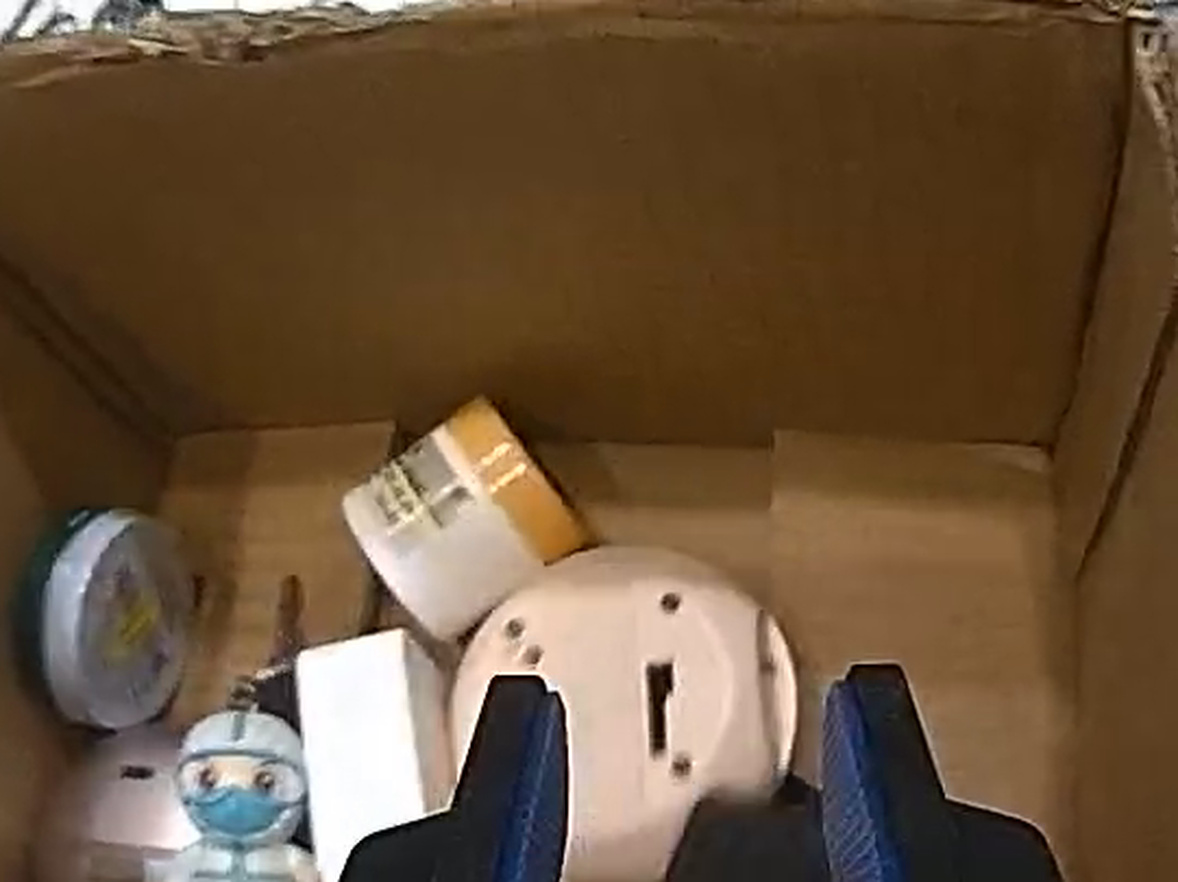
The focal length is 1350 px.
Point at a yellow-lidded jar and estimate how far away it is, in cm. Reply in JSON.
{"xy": [462, 530], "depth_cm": 26.5}
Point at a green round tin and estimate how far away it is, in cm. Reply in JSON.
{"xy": [107, 623], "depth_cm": 26.4}
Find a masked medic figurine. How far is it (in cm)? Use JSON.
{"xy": [238, 830], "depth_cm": 23.1}
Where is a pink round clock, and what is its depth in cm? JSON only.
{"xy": [636, 700], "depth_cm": 24.7}
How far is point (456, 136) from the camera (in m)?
0.213
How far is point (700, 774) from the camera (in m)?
0.236
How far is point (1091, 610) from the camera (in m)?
0.257
